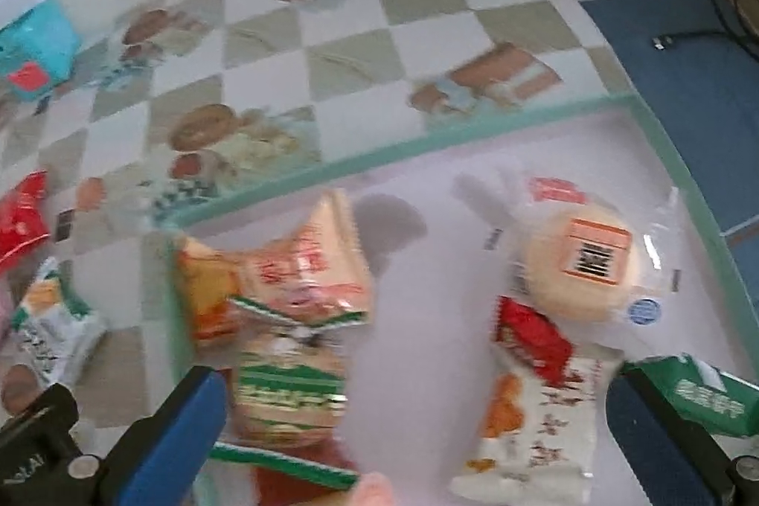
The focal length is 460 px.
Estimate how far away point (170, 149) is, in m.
0.289
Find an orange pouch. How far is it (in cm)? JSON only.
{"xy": [207, 296], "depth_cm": 20.6}
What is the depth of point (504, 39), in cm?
30.7
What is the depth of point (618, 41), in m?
0.304
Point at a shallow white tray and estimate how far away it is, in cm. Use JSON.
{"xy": [694, 187], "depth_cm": 22.2}
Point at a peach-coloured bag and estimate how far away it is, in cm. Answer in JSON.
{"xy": [315, 266], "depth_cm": 21.1}
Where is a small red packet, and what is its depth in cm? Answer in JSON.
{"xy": [531, 336], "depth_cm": 19.0}
